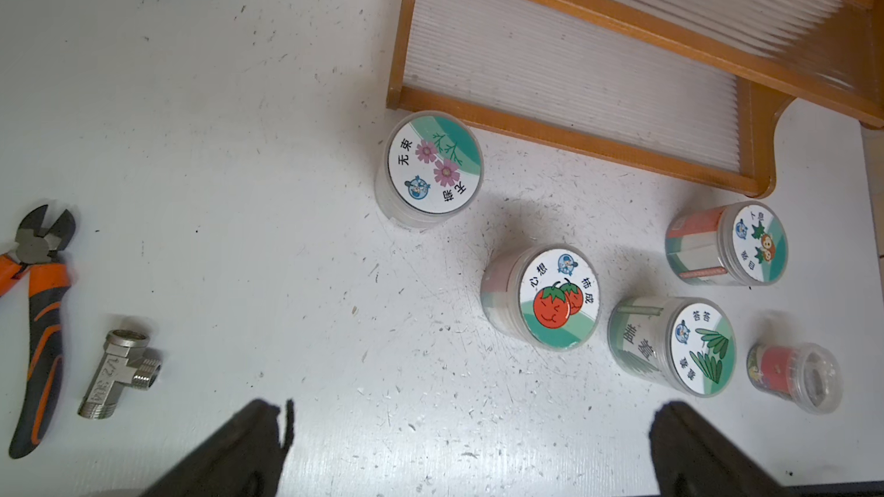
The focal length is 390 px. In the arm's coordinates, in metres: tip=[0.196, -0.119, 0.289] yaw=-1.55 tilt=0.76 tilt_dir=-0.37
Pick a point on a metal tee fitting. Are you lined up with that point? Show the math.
Metal tee fitting: pixel (122, 369)
Spot straight below the gripper: (364, 330)
Offset right in the picture ≈ -0.169 m
Offset up in the picture ≈ -0.018 m
Picture right, in the arm's axes = (cos(yaw), sin(yaw)) = (cos(-1.55), sin(-1.55)) = (0.021, -1.000)
Picture up, in the arm's axes = (-sin(yaw), cos(yaw)) = (1.000, 0.021)
Move = offset right × picture right + offset up × picture up = -0.169 × (0.021, -1.000) + (-0.018) × (1.000, 0.021) = (-0.022, 0.169) m
New position = tip + move = (0.196, -0.119) + (-0.022, 0.169) = (0.174, 0.050) m
Distance to move = √((-0.022)² + 0.169²) = 0.170 m
Lined up (within 0.02 m)? 0.170 ≥ 0.02, so no
